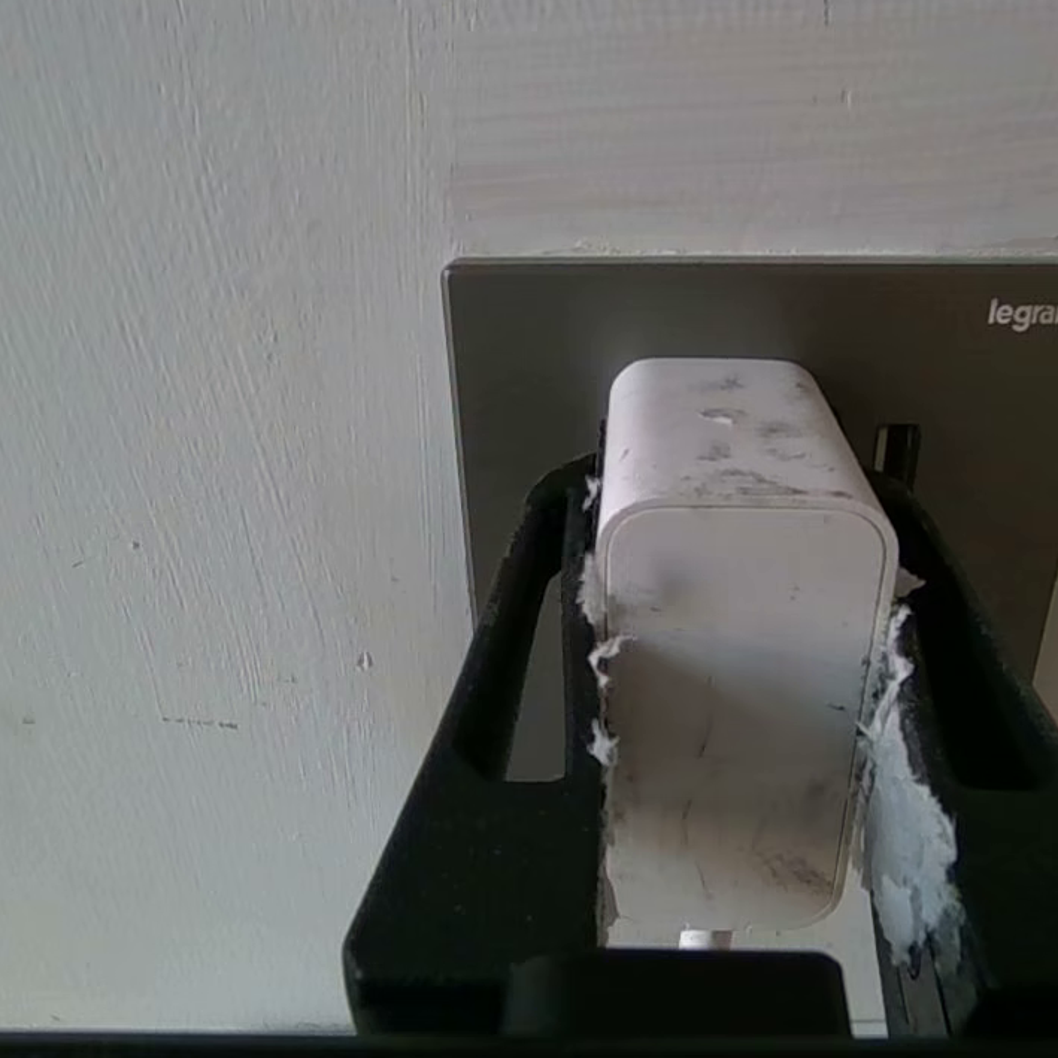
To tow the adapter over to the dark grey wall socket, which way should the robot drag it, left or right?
left
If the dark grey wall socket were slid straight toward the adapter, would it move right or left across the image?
right
